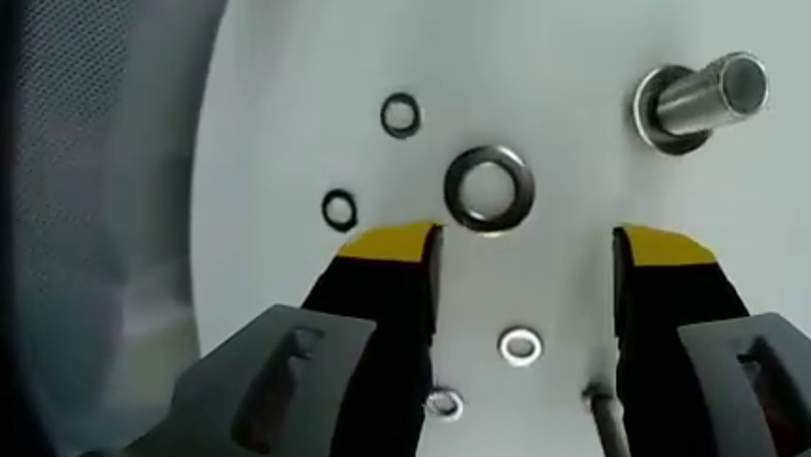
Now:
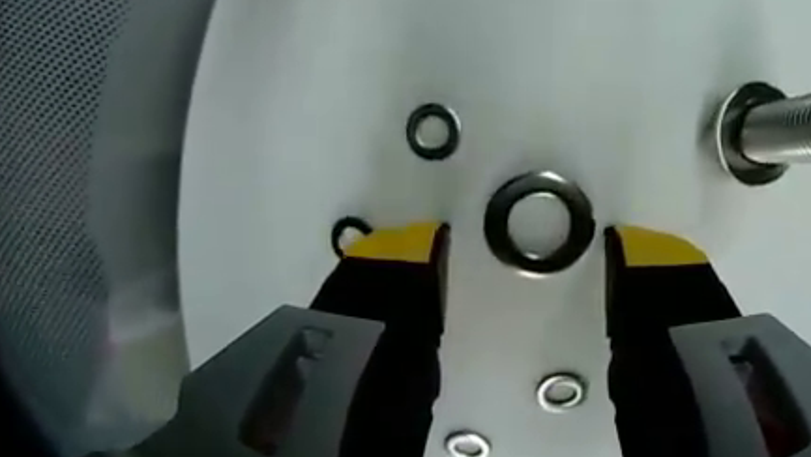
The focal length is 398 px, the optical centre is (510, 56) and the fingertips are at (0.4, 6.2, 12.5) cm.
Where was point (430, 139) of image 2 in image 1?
[399, 120]
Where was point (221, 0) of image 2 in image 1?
[228, 12]
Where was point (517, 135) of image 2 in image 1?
[470, 116]
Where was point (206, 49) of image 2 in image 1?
[216, 55]
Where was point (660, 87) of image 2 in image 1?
[588, 73]
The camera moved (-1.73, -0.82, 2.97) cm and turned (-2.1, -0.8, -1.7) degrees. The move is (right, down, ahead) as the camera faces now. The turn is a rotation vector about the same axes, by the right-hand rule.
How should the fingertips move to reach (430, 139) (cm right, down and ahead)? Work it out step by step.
Match in image 1: (399, 120)
Lens distortion: small
Corrected for the turn = (399, 120) rotated by (2.1, 0.8, 1.7) degrees = (404, 102)
Disparity in y = 102 - 139 = -37 px
Pixels from centre = 102 - 56 = 46 px
Depth = (focal length * move down - pixels from centre * move ahead) / disparity = (398 * (-0.82) - 46 * 2.97) / (-37) = (-326.36 - 136.62) / (-37) = -462.98 / (-37) = 12.5 cm
Right of the camera = (x - centre x) * depth / focal length = (430 - 510) * 12.5 / 398 = -2.5 cm
Down from the camera = (y - centre y) * depth / focal length = (139 - 56) * 12.5 / 398 = 2.6 cm
Offset = (right, down, depth) - fingertips = (-2.5, 2.6, 12.5) - (0.4, 6.2, 12.5) = (-2.9, -3.6, 0.0) cm
Between the fingers? no
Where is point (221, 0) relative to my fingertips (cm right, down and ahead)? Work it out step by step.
Match in image 1: (228, 12)
Lens distortion: too large to triangulate
Depth by eye ~ 15.0 cm
Right of the camera ~ -13.6 cm
Down from the camera ~ -2.6 cm
Offset = (right, down, depth) - fingertips = (-13.6, -2.6, 15.0) - (0.4, 6.2, 12.5) = (-14.0, -8.8, 2.5) cm
Between the fingers? no
